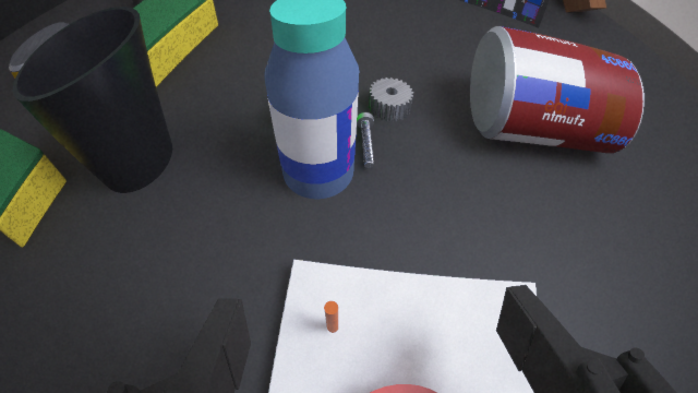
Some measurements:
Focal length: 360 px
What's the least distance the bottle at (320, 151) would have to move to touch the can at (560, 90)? 8.3 centimetres
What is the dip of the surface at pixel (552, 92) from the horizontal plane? 53°
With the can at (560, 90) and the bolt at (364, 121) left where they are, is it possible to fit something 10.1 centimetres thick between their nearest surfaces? no
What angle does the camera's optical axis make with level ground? 57°
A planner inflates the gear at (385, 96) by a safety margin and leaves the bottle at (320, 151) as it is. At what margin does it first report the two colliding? 3.7 centimetres
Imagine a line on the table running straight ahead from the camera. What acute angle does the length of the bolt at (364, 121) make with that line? 4°
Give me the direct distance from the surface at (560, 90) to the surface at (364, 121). 12.3 centimetres
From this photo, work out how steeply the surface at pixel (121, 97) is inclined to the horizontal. 83°
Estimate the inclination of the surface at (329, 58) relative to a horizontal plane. 68°
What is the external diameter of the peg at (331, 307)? 0.5 centimetres
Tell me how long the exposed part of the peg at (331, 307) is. 3.3 centimetres
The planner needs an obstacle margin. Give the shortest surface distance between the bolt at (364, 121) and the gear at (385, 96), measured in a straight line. 0.7 centimetres
